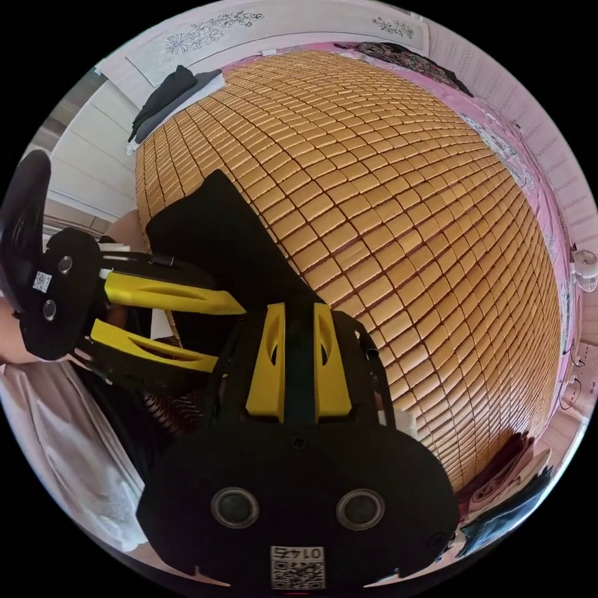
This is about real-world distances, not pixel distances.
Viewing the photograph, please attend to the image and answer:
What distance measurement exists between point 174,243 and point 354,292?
252mm

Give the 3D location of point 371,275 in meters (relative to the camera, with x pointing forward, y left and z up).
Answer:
(0.187, -0.080, 0.033)

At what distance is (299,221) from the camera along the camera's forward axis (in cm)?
19.3

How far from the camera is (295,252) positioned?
193 mm

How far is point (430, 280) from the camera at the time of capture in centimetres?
18.3

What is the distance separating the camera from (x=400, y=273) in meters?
0.18

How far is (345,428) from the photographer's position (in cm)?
4.7

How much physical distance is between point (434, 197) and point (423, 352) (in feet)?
0.73

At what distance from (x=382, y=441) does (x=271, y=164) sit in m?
0.29

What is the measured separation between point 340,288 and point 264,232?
110 millimetres

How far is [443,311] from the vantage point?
0.18 meters

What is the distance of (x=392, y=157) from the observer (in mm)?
188

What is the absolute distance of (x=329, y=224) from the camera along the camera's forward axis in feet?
0.62

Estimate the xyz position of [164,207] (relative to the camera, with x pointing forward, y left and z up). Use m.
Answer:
(0.214, 0.229, 0.162)

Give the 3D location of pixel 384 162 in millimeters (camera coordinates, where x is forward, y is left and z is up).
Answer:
(188, -123, 208)

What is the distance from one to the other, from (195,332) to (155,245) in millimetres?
157

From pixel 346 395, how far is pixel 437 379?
0.685ft

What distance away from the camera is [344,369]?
74mm
